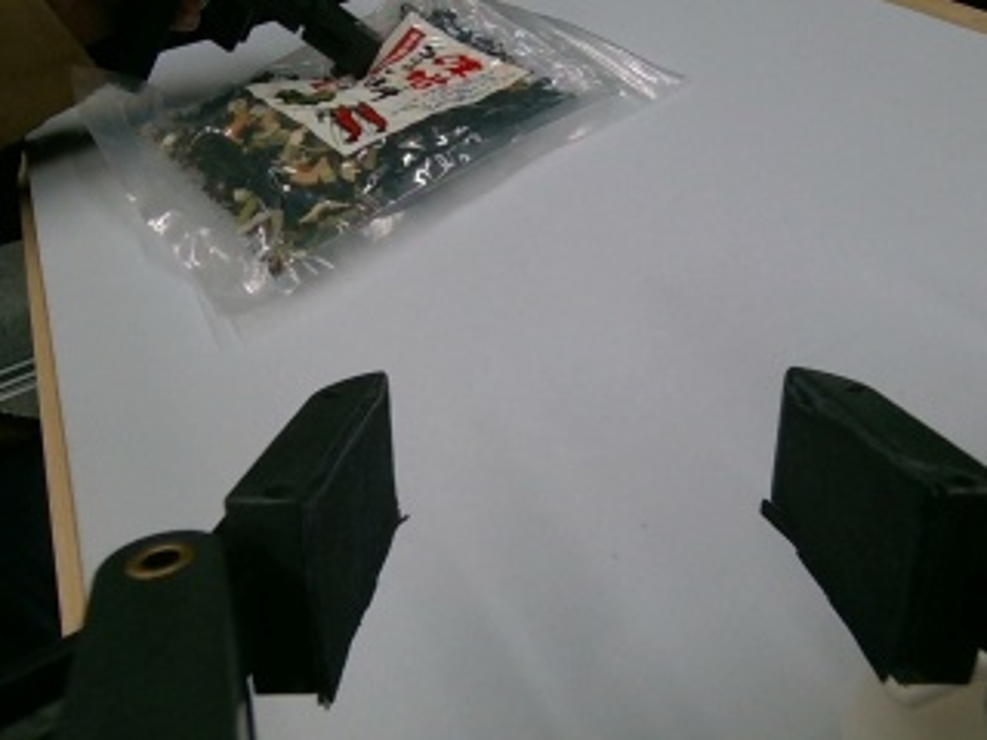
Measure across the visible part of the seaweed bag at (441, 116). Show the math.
Real size ~ 28.2 cm
Endpoints: (140, 209), (632, 59)
Size in pixels = sqrt((632 - 140)**2 + (209 - 59)**2) = 514 px
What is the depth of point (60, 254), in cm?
32.2
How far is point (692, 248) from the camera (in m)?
0.284
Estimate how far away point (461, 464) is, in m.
0.222
